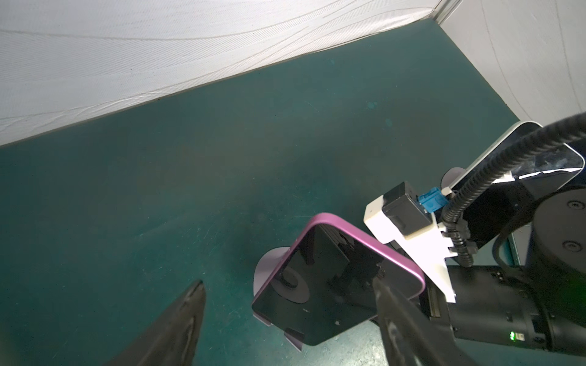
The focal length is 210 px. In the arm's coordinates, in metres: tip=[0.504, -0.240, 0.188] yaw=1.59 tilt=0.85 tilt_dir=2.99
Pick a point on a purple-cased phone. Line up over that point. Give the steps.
Purple-cased phone: at (314, 298)
Going straight down, the gripper lands at: (275, 281)
Offset right in the image ≈ 0.028 m
Offset up in the image ≈ -0.010 m
Image right, in the arm's axes = (cos(yaw), sin(yaw)) = (cos(1.59), sin(1.59)) = (-0.019, 1.000)
Image up, in the arm's axes = (-sin(yaw), cos(yaw)) = (-1.000, -0.019)
Move = offset right × image right + offset up × image up = 0.028 × (-0.019, 1.000) + (-0.010) × (-1.000, -0.019) = (0.009, 0.028) m
Target = tip + move = (0.504, -0.240) + (0.009, 0.028) = (0.513, -0.212) m
Distance to move = √(0.009² + 0.028²) = 0.029 m
Lined up already (within 0.02 m)? 0.029 ≥ 0.02, so no
